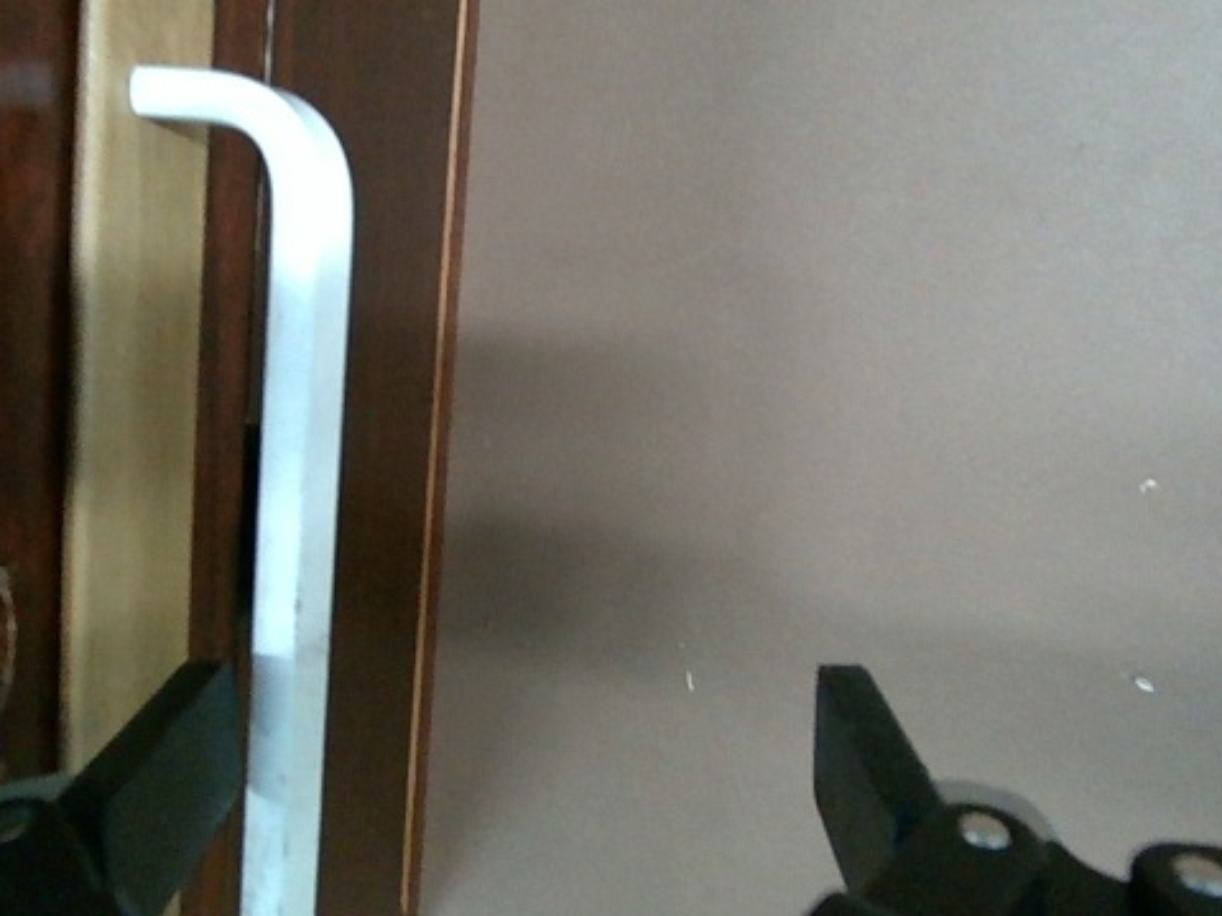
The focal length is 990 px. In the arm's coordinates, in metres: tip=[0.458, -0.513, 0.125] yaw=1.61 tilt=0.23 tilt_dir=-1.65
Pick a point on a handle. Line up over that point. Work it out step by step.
Handle: at (309, 243)
Going straight down, the gripper lands at: (653, 525)
Offset right in the picture ≈ -0.022 m
Offset up in the picture ≈ 0.078 m
Picture right, in the arm's axes = (cos(yaw), sin(yaw)) = (cos(1.61), sin(1.61)) = (-0.039, 0.999)
Picture up, in the arm's axes = (-sin(yaw), cos(yaw)) = (-0.999, -0.039)
Move = offset right * picture right + offset up * picture up = -0.022 * (-0.039, 0.999) + 0.078 * (-0.999, -0.039) = (-0.077, -0.025) m
Target = tip + move = (0.458, -0.513) + (-0.077, -0.025) = (0.381, -0.538) m
Length of the move = sqrt((-0.077)^2 + (-0.025)^2) = 0.081 m
Lined up to begin with (within 0.02 m)? 0.081 >= 0.02, so no
